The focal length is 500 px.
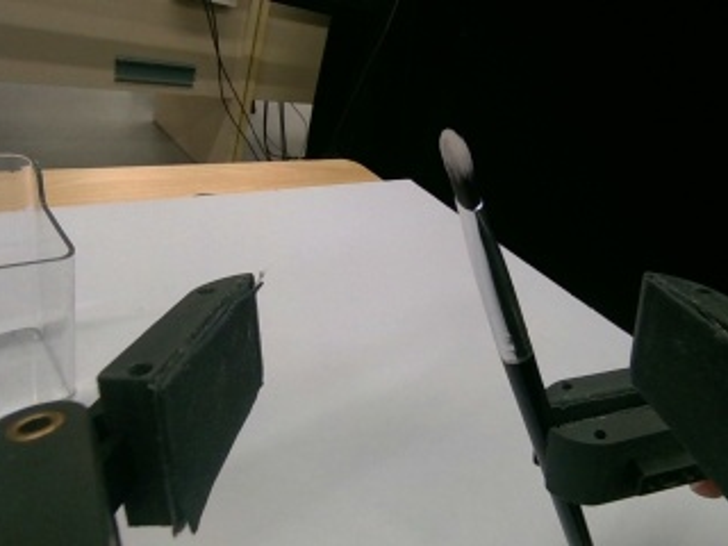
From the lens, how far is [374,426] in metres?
0.285

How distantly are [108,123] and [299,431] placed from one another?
195.7 centimetres

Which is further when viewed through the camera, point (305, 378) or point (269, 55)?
point (269, 55)

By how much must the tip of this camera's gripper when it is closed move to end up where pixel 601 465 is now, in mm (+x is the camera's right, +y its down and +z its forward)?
(40, 39, 3)

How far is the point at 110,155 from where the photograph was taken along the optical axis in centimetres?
169.4

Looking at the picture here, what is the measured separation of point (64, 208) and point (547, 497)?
1.234ft

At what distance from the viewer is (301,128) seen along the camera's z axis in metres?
1.985

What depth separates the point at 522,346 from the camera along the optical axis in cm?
10.6

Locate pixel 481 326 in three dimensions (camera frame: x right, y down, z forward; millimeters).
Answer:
(96, 44, 400)

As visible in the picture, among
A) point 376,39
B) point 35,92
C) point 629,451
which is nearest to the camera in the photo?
point 629,451

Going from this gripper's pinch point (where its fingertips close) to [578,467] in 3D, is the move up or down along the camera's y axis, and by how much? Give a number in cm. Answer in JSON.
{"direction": "down", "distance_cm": 4.0}

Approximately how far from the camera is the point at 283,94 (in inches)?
67.73

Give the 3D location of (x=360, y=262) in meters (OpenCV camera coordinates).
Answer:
(-0.002, -0.009, 0.429)

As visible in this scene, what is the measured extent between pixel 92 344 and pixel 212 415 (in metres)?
0.231

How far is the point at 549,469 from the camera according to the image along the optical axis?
12.4cm

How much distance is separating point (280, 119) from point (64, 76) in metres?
0.744

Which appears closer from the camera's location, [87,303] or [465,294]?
[87,303]

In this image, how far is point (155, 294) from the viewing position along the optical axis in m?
0.324

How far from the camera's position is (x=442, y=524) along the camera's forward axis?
9.64 inches

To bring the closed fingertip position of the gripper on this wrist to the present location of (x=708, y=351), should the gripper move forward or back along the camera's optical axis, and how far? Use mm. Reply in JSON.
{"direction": "back", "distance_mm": 39}

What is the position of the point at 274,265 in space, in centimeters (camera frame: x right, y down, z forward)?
(-6.9, -0.6, 38.8)

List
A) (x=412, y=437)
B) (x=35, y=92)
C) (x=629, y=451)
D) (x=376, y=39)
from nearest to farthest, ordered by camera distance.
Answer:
(x=629, y=451), (x=412, y=437), (x=376, y=39), (x=35, y=92)

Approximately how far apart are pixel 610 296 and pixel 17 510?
1.259m

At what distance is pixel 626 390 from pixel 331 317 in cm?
24.3

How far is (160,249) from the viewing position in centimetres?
36.4

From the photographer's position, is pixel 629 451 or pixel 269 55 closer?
pixel 629 451

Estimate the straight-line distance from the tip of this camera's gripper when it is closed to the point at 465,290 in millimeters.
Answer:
337
